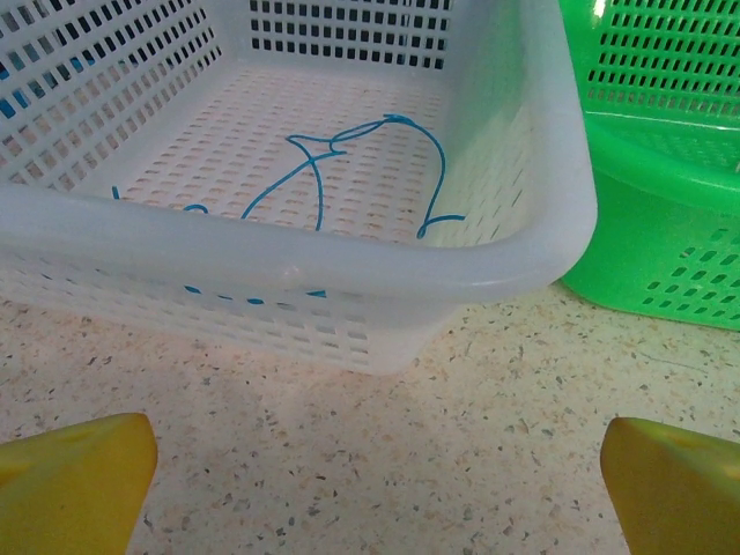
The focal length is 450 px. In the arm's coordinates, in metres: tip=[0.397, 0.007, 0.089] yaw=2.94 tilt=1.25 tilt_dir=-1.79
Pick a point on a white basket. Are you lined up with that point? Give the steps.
White basket: at (347, 260)
Going straight down, the gripper lands at: (365, 543)
Gap right in the image: about -0.007 m
Gap up in the image: about 0.022 m
Image right, in the arm's axes = (cos(yaw), sin(yaw)) = (cos(2.94), sin(2.94)) = (-0.980, 0.200)
Image up, in the arm's axes = (-sin(yaw), cos(yaw)) = (-0.200, -0.980)
Move = gap right * image right + gap up * image up = -0.007 * (-0.980, 0.200) + 0.022 * (-0.200, -0.980) = (0.002, -0.023) m
Target = tip + move = (0.397, 0.007) + (0.002, -0.023) = (0.399, -0.016) m
Length of the move = sqrt(0.002^2 + (-0.023)^2) = 0.023 m
Lined up (within 0.02 m)? 0.023 >= 0.02, so no
